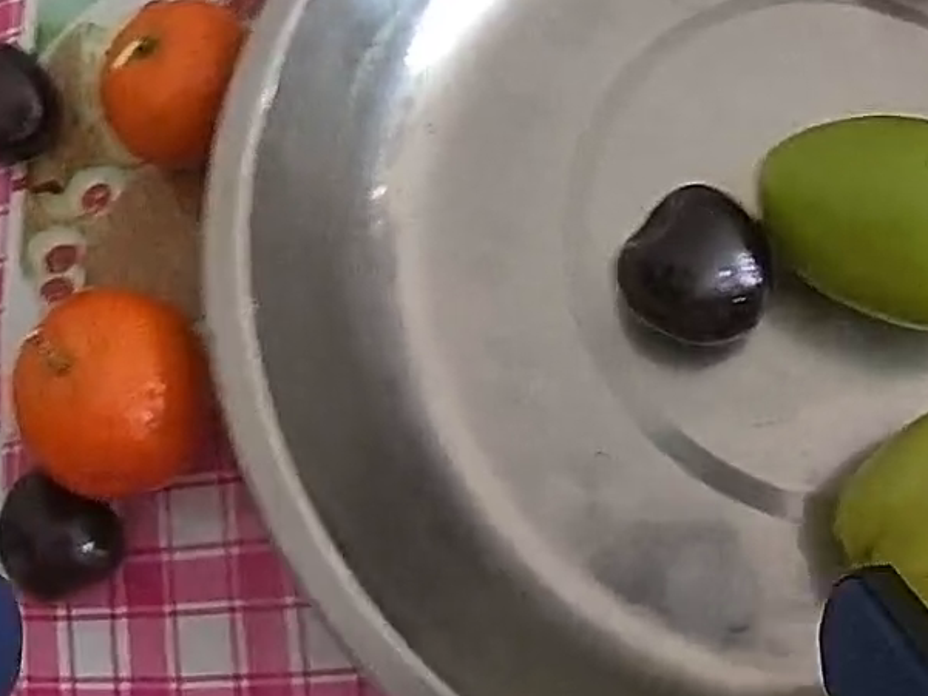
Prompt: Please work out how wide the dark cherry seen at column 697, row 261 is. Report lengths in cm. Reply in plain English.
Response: I'd say 2.7 cm.

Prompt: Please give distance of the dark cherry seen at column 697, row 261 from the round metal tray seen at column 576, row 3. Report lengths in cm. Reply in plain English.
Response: Somewhere around 7.2 cm.

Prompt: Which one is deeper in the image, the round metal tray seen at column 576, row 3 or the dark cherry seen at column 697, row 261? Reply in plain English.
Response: The round metal tray is the farther one.

